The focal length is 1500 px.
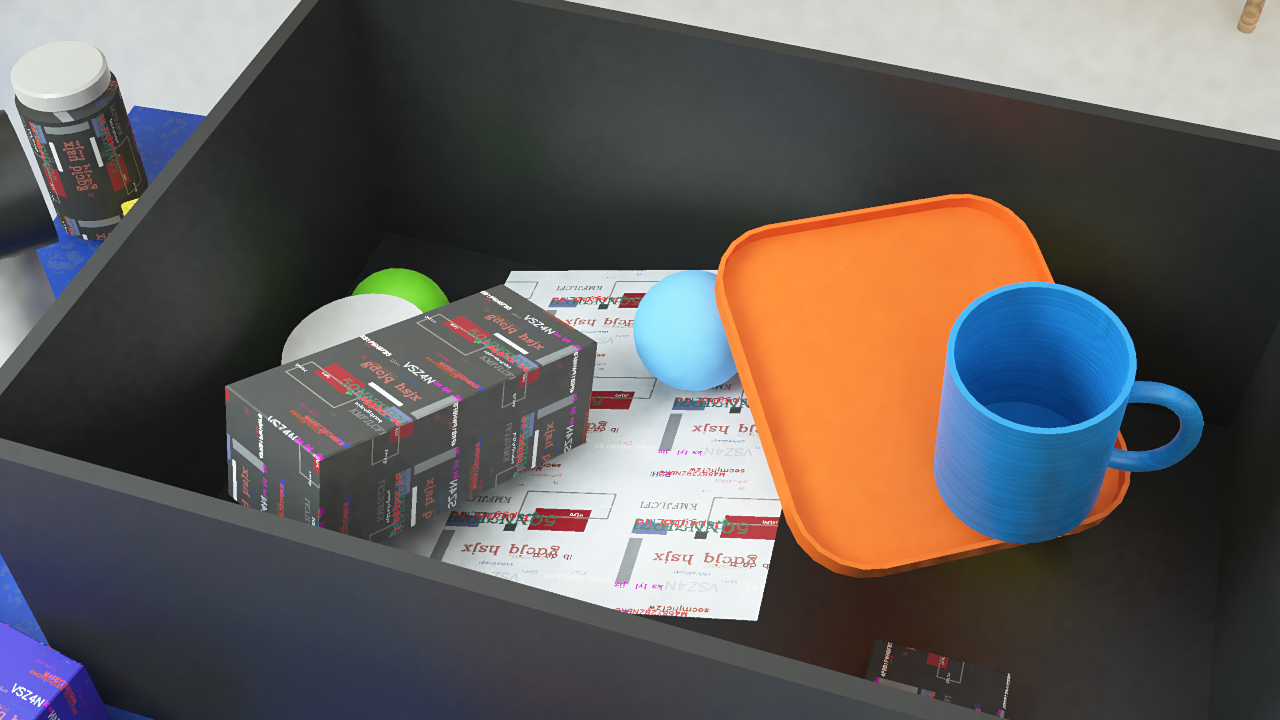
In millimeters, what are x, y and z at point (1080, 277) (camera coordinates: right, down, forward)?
(264, -50, 901)

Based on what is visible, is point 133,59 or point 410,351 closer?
point 410,351

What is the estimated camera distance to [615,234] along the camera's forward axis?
39.26 inches

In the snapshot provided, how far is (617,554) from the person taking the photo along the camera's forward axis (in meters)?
0.740

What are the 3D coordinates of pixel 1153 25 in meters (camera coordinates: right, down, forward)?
(0.842, -0.549, 2.460)

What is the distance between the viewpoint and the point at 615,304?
925 mm

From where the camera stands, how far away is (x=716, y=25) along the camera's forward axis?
2.451 m

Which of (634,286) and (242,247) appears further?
(634,286)

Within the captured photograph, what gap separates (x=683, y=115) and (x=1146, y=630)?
0.402 meters

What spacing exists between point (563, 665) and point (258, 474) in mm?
187

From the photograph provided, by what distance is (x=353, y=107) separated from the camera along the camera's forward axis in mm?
964

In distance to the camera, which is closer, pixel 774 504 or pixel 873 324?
pixel 774 504

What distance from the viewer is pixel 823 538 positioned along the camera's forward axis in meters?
0.741

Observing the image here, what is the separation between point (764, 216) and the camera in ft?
3.098

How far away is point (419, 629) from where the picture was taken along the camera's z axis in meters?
0.644

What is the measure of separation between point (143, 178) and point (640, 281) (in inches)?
14.80

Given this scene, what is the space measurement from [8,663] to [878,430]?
0.455m
